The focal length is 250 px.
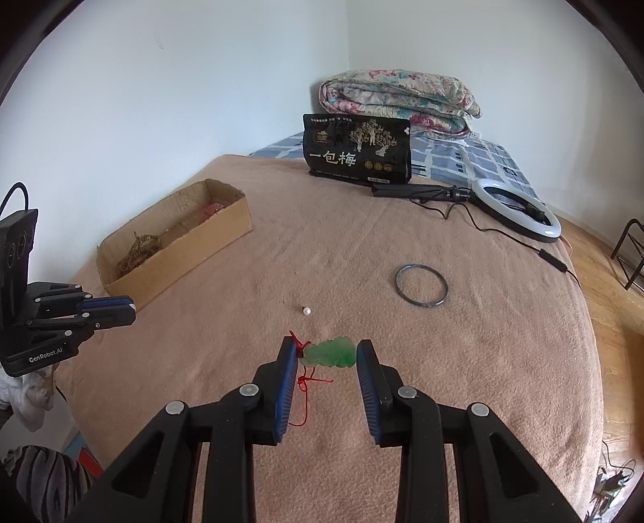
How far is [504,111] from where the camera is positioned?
2.994 ft

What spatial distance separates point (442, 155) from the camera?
2.393ft

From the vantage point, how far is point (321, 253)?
13.54 inches

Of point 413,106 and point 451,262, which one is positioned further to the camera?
point 413,106

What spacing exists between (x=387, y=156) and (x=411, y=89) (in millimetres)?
707

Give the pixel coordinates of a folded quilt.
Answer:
[399,101]

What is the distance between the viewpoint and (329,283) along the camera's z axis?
0.304m

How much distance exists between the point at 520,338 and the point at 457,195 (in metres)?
0.332

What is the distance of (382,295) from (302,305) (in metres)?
0.094

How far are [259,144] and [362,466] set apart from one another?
3.240ft

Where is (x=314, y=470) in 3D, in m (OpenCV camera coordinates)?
(-0.008, 0.156, 0.158)

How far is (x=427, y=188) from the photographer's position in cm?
44.0

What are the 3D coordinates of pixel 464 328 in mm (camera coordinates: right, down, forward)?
(158, 55, 244)

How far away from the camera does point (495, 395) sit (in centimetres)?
18.4

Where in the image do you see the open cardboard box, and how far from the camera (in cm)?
(181, 258), 30.7 cm

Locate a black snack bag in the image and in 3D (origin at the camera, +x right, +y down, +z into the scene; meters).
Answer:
(358, 149), at (0.072, -0.266, 0.455)

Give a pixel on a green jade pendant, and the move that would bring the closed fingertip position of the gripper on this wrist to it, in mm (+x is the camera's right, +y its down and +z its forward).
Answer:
[330, 353], offset (2, 2, -6)

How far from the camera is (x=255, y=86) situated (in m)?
0.672

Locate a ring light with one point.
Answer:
(515,209)

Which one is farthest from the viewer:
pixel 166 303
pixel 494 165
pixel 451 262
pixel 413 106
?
pixel 413 106

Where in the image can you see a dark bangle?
[422,287]

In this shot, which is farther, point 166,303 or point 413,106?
point 413,106

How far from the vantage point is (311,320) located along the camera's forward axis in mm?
267
